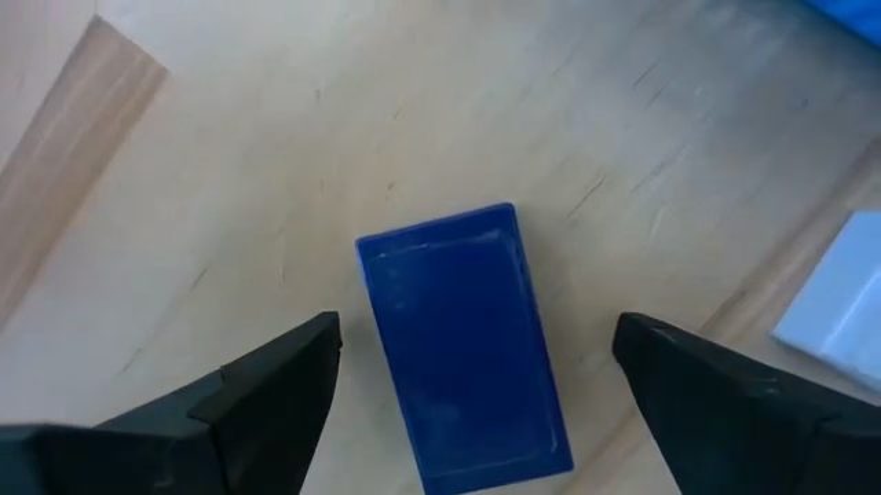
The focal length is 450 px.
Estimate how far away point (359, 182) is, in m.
0.10
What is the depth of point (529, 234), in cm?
9.9
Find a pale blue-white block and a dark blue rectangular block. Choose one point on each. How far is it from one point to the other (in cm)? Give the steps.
Pale blue-white block: pixel (840, 296), depth ~ 9.1 cm
Dark blue rectangular block: pixel (465, 344), depth ~ 9.2 cm
Gap across the image ~ 7.8 cm
Depth gap = 9.2 - 9.1 = 0.1 cm
Distance = sqrt(gap across the image**2 + depth gap**2) = sqrt(7.8**2 + 0.1**2) = 7.8 cm
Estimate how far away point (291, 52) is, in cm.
9.8
